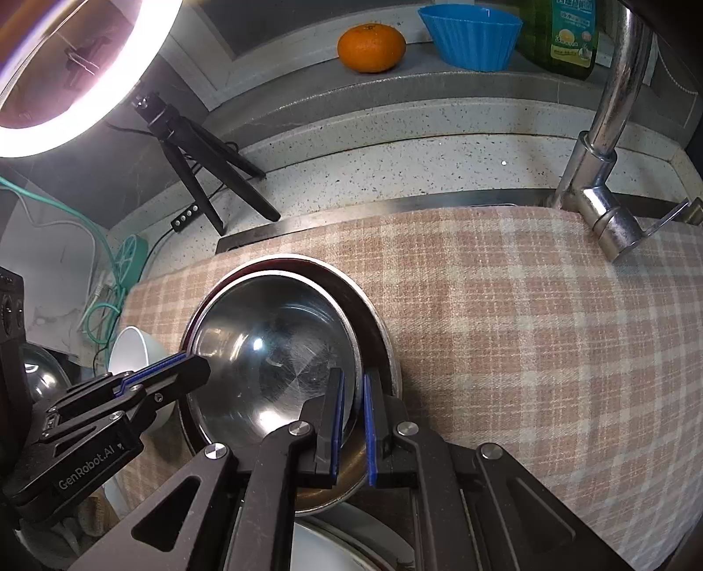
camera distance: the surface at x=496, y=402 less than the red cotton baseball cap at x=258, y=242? Red cotton baseball cap not found
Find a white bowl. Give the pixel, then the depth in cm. x=132, y=351, 21.7 cm
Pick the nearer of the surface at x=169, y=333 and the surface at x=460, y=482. surface at x=460, y=482
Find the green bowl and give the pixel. Green bowl not visible
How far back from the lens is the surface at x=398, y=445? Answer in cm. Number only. 7.4
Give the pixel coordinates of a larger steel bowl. x=377, y=324
